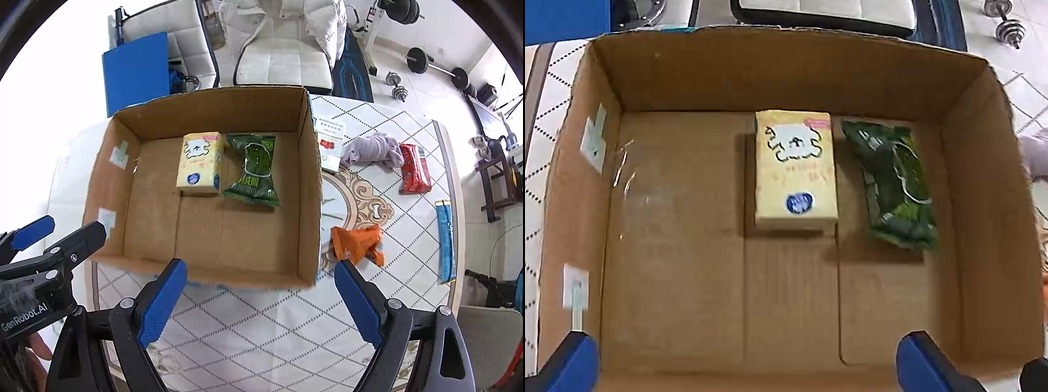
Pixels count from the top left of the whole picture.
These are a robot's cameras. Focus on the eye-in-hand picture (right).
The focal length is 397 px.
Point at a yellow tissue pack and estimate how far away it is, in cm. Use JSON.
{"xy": [795, 177], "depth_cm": 30.3}
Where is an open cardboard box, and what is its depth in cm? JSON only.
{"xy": [994, 196], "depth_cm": 28.2}
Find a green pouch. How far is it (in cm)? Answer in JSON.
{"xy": [894, 185], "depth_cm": 29.9}
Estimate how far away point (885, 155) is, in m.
0.305
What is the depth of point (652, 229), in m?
0.333
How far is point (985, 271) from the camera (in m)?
0.291
